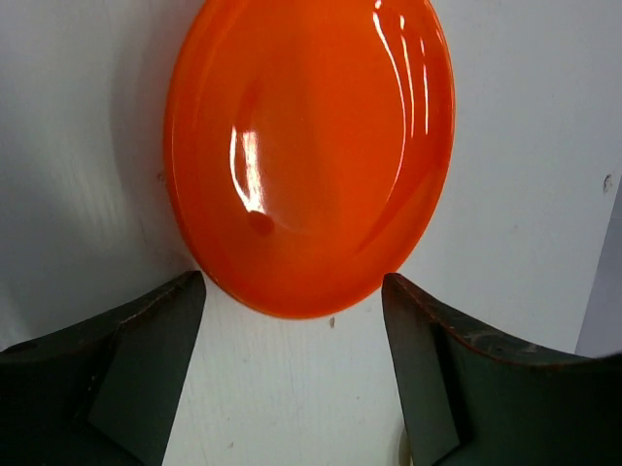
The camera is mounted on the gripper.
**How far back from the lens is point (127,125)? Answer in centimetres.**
12.2 cm

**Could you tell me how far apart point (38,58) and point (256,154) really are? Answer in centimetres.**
7.2 cm

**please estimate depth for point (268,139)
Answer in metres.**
0.148 m

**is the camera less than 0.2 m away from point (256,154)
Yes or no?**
yes

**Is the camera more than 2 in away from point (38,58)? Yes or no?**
yes

